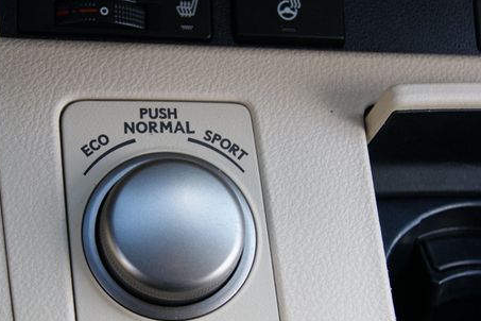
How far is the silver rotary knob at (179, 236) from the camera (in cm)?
24.2
